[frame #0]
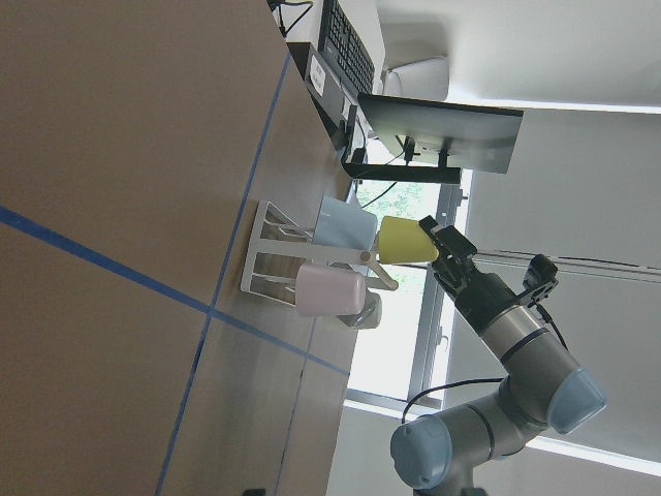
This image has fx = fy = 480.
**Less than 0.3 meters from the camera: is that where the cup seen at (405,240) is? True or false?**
false

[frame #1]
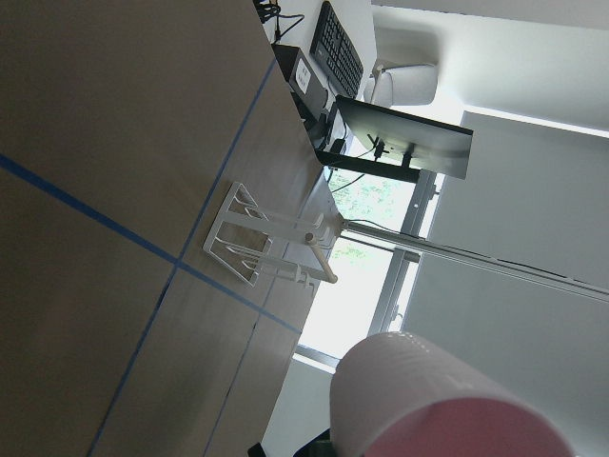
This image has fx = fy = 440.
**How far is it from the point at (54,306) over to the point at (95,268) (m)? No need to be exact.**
about 0.06 meters

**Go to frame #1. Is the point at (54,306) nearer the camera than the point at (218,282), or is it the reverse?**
the point at (54,306)

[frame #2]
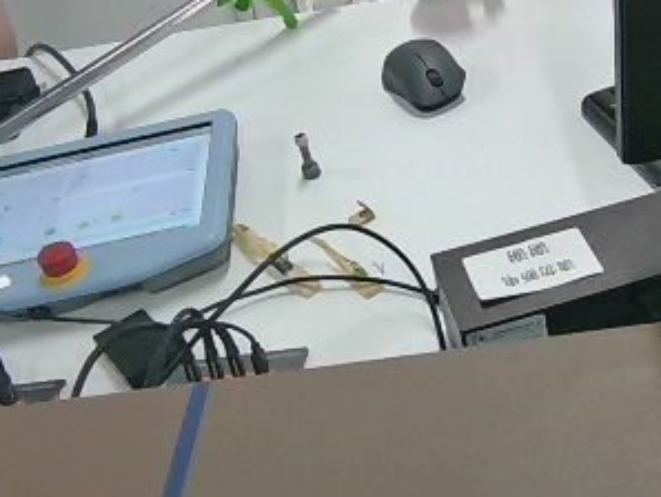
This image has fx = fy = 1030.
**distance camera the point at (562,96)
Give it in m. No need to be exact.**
about 0.92 meters

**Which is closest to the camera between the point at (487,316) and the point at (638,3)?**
the point at (638,3)

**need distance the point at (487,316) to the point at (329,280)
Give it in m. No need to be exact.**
about 0.19 meters

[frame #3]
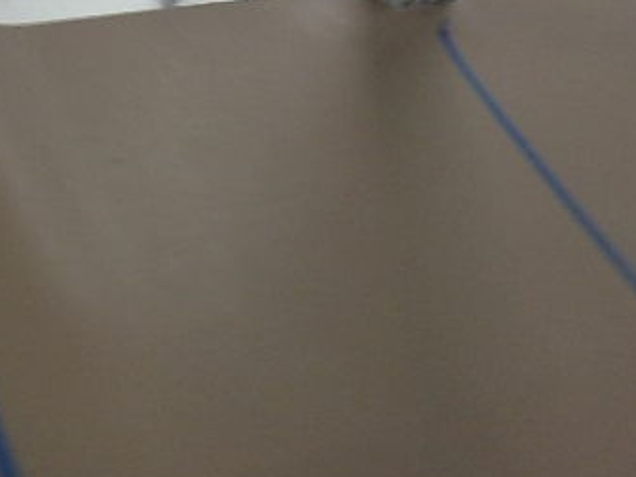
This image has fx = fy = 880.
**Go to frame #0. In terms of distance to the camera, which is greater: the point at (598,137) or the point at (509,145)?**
the point at (598,137)

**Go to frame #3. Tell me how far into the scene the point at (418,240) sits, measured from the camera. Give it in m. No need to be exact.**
about 0.54 meters

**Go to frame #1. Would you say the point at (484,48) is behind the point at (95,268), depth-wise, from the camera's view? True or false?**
true

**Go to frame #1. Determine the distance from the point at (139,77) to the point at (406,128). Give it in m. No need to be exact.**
about 0.67 meters

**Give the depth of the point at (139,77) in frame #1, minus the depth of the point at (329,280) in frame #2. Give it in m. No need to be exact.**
-0.28 meters

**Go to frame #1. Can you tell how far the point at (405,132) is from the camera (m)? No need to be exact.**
about 1.06 meters

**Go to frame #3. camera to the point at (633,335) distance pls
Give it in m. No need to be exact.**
about 0.55 meters

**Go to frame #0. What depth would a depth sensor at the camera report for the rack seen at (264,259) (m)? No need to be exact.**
about 0.71 meters

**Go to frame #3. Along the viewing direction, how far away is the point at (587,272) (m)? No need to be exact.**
about 0.57 meters

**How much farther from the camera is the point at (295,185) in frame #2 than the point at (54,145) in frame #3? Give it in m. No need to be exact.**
0.41 meters

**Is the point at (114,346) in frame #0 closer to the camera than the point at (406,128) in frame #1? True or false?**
true

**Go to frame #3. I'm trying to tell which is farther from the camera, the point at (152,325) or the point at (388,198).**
the point at (388,198)

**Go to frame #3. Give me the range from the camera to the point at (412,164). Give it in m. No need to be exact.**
about 0.57 meters

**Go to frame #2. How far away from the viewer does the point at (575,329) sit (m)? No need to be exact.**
about 0.62 meters

